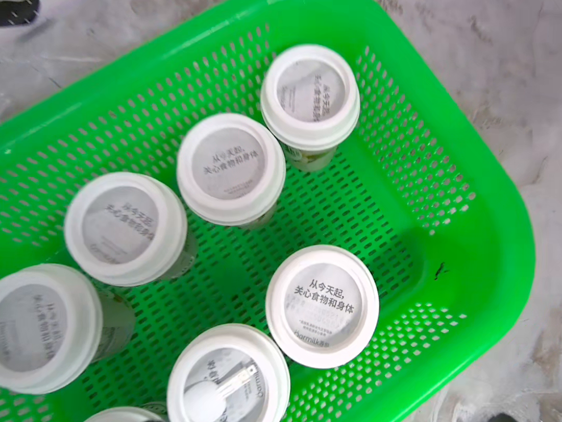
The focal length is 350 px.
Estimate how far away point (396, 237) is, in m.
0.299
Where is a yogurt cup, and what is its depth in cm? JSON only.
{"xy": [45, 323], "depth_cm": 20.6}
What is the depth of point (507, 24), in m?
0.352
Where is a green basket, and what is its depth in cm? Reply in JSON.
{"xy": [413, 200], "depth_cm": 27.8}
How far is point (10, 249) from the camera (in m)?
0.258
